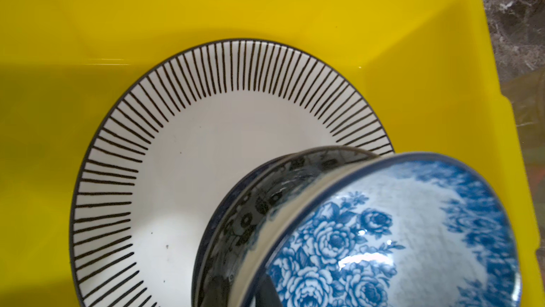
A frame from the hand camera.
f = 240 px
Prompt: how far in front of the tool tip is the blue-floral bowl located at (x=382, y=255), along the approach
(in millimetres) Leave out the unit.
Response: 26

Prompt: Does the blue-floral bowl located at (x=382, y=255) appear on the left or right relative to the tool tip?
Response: right

